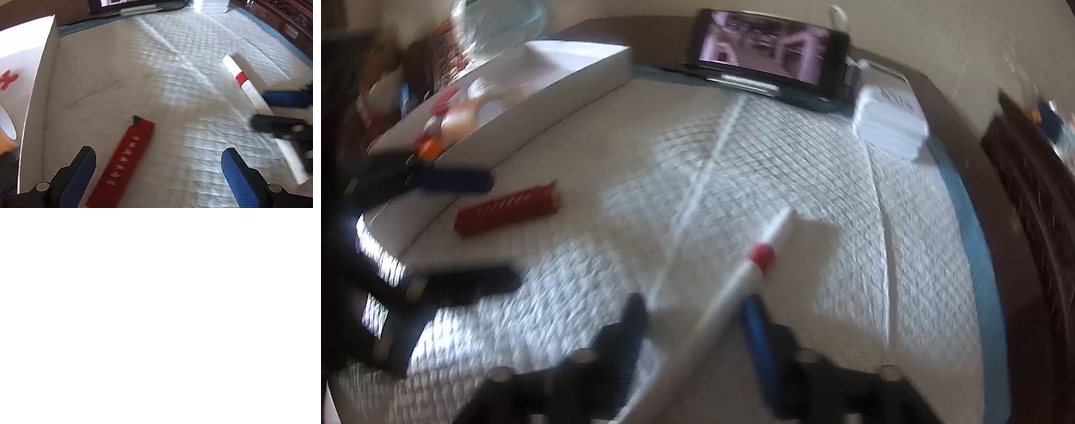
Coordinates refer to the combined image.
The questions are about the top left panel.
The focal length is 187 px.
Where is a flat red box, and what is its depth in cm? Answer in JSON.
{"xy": [124, 163], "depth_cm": 12.1}
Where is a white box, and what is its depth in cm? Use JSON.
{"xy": [39, 75], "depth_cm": 13.4}
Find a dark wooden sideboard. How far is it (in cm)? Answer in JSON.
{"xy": [296, 6], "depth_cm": 45.0}
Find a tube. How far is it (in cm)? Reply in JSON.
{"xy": [247, 90], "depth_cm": 18.0}
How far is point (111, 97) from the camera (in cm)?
16.8
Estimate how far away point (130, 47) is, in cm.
21.7
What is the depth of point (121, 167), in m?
0.119
